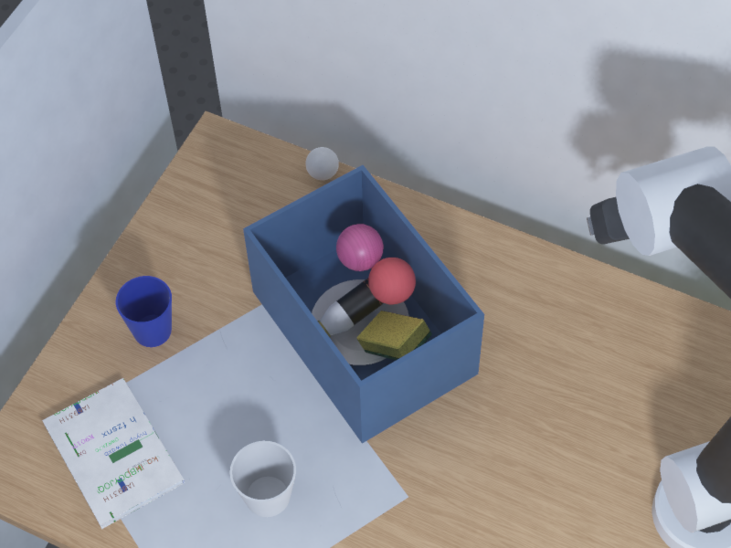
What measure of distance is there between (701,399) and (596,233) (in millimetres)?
356

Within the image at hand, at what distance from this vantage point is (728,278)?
1.539 m

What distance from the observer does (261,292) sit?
211.8 cm

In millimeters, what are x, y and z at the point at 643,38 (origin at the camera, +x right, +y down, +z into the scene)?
(356, -301, 1853)

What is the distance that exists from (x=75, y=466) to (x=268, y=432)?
27.1 cm

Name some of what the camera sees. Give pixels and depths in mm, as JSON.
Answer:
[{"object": "sponge", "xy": [393, 335], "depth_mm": 2042}]

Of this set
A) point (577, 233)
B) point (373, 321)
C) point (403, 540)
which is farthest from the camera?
point (577, 233)

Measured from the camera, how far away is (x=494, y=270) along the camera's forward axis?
2180mm

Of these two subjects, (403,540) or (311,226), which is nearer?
(403,540)

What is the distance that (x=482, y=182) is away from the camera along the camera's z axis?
89.22 inches

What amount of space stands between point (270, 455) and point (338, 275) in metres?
0.336

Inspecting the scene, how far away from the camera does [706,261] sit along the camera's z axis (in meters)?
1.577

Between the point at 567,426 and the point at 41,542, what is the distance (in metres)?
1.073

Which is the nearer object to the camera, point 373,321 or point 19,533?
point 373,321

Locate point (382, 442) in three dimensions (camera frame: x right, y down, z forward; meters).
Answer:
(0.024, 0.237, 2.032)

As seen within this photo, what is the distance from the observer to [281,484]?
199.5 cm

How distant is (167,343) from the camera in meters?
2.122

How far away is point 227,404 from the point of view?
2.067 metres
